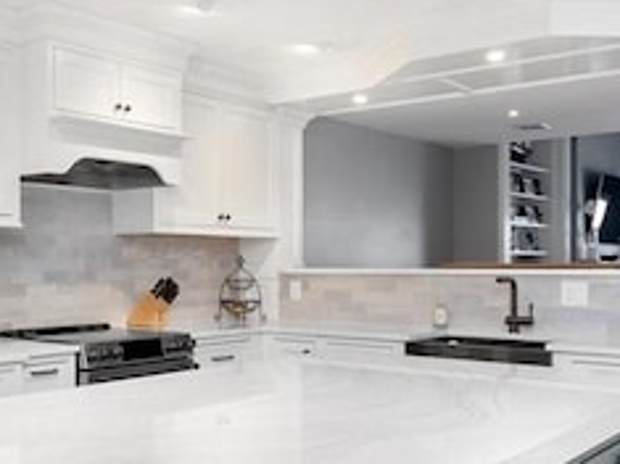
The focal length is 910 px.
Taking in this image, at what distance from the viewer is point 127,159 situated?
176 inches

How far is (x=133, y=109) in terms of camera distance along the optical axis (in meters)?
4.49

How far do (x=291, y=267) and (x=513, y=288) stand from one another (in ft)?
4.79

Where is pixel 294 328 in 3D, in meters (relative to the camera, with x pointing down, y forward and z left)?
(0.58, 5.44, 0.10)

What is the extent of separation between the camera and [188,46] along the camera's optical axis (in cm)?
479

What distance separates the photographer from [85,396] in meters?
2.13

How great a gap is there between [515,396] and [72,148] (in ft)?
8.52

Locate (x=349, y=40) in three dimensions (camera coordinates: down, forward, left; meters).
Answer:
(-0.96, 4.91, -0.17)

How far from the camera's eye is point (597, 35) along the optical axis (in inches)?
173

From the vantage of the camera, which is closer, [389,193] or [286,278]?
[286,278]

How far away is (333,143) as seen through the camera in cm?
665

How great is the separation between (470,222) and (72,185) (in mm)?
4479

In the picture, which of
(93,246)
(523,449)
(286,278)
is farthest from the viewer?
(286,278)

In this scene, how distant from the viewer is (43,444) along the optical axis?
155 centimetres

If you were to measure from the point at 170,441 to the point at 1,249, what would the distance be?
118 inches

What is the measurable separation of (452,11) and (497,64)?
0.52 meters

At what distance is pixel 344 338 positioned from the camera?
5075mm

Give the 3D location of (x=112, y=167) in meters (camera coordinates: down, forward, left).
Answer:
(-0.32, 4.52, 0.99)

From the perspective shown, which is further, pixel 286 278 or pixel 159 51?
pixel 286 278

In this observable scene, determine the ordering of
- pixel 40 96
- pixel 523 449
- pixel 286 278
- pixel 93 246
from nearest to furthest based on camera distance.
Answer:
pixel 523 449, pixel 40 96, pixel 93 246, pixel 286 278

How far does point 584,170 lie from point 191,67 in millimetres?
5923

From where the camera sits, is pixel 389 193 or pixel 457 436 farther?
pixel 389 193

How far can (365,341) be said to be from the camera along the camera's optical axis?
501cm
